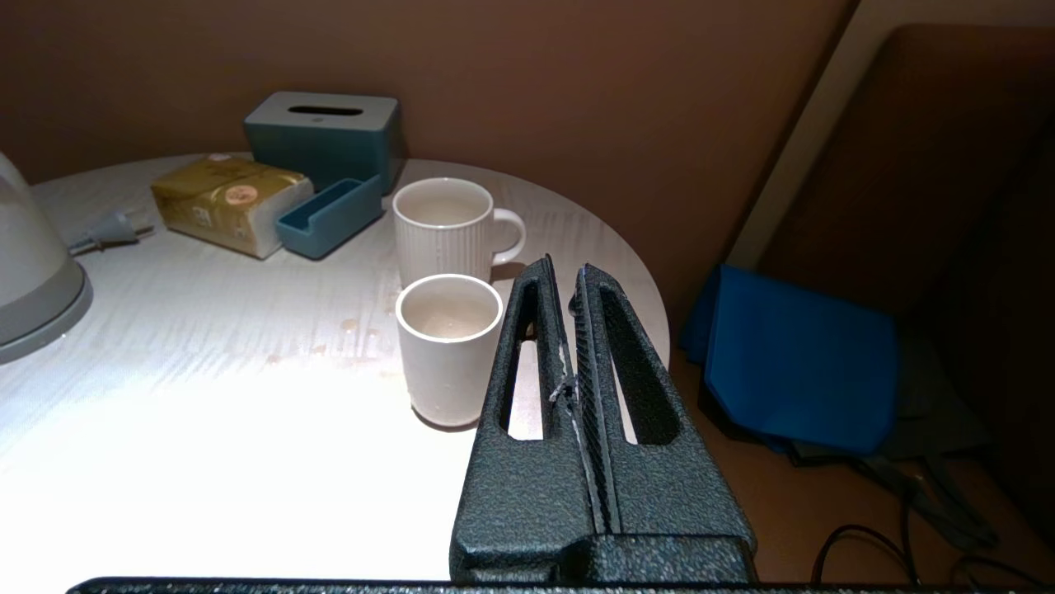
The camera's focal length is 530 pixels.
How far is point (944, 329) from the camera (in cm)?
82.4
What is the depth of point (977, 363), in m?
0.77
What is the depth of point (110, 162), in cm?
76.1
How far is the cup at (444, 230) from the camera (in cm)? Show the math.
Physical size ~ 12.8 cm
Edge pixels: (396, 234), (524, 225)
Size in pixels = sqrt((524 - 396)**2 + (234 - 225)**2) = 128 px
Depth = focal length * physical size / size in pixels = 530 * 12.8 / 128 = 53.0 cm
